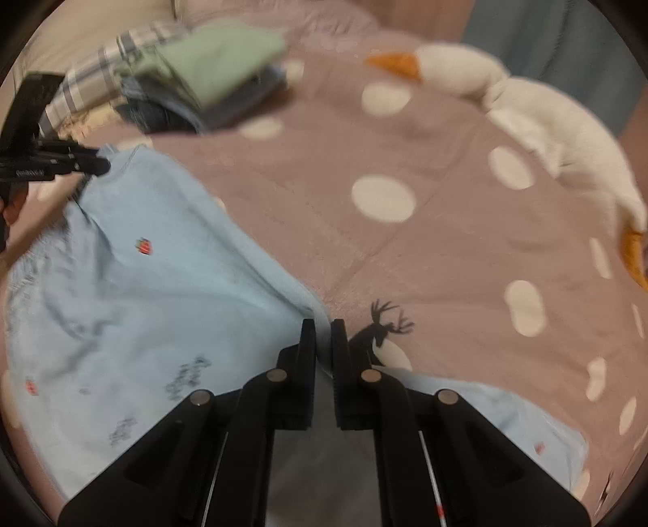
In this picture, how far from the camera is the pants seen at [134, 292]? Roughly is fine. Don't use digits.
Sixteen centimetres

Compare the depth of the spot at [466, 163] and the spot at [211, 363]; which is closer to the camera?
The spot at [211, 363]

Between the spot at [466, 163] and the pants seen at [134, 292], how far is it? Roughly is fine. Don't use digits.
Thirty-seven centimetres

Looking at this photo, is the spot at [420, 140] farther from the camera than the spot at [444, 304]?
Yep

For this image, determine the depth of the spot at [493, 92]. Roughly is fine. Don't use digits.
Thirty-five centimetres

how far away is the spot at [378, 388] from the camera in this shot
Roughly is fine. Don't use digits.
Seven centimetres

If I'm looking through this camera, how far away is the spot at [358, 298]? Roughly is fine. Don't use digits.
Nineteen centimetres

